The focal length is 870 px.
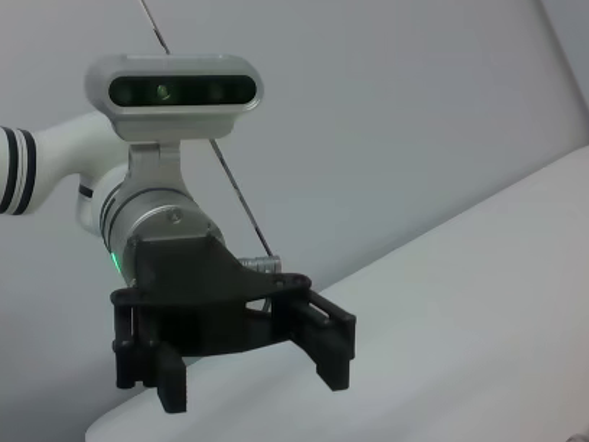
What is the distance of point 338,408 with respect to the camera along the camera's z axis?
0.616 metres

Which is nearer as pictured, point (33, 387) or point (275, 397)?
point (275, 397)

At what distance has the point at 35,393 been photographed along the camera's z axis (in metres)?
0.812

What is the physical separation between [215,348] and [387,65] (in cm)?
51.3

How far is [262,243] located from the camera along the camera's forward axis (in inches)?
34.73

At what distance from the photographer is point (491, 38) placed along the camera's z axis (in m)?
0.900

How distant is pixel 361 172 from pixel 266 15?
0.184 metres

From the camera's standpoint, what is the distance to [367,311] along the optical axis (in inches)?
30.24

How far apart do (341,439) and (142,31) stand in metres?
0.442

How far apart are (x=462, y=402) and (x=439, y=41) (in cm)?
45.3

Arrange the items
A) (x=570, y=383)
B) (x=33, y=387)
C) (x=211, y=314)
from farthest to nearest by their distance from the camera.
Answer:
(x=33, y=387) > (x=570, y=383) > (x=211, y=314)

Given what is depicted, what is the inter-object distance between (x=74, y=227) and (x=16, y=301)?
85 mm

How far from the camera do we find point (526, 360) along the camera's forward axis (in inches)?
22.08

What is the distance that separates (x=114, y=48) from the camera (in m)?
0.816

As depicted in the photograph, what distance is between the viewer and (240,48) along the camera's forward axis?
0.847 meters

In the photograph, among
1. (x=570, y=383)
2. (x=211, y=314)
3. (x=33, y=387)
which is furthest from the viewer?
(x=33, y=387)

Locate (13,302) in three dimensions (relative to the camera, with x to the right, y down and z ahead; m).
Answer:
(-0.259, 0.075, 0.799)

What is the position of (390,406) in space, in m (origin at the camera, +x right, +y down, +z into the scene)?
(0.063, 0.123, 0.584)

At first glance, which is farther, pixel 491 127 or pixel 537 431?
pixel 491 127

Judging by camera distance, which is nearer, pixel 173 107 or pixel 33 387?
pixel 173 107

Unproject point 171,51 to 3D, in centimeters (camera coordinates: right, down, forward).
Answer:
(-11.8, -16.3, 83.4)

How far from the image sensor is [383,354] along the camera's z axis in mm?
667

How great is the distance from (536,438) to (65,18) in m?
0.558
